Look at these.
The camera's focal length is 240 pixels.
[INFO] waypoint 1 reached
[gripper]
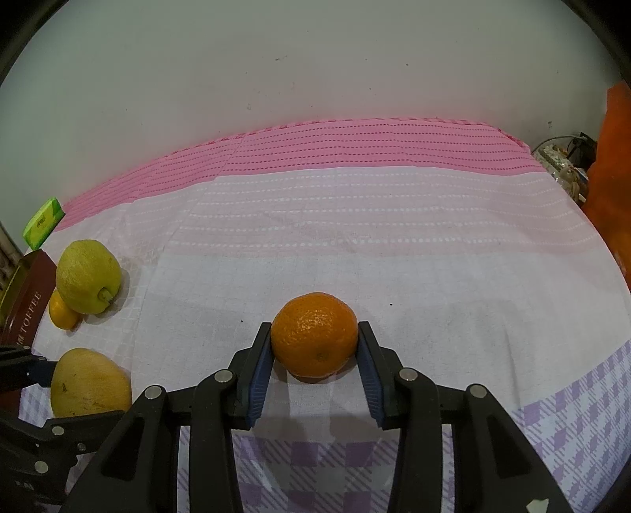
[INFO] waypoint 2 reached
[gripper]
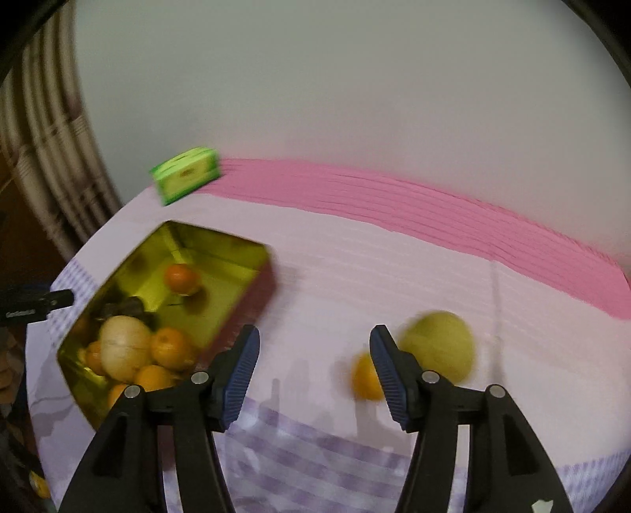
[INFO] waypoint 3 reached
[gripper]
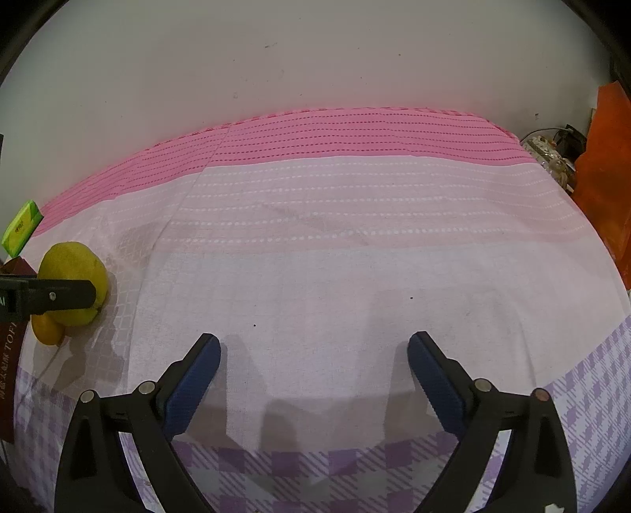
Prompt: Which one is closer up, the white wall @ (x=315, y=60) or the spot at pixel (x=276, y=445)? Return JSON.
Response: {"estimate": "spot at pixel (x=276, y=445)"}

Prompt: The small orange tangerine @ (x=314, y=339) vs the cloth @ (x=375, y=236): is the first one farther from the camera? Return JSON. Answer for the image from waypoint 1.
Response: {"estimate": false}

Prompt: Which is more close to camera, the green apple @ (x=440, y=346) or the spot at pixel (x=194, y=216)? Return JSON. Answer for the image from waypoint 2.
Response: {"estimate": "green apple @ (x=440, y=346)"}

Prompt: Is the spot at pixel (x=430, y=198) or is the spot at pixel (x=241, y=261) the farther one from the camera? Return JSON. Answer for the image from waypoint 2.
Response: {"estimate": "spot at pixel (x=430, y=198)"}

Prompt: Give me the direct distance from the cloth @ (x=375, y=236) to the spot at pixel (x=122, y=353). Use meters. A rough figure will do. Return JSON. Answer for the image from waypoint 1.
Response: {"estimate_m": 0.23}

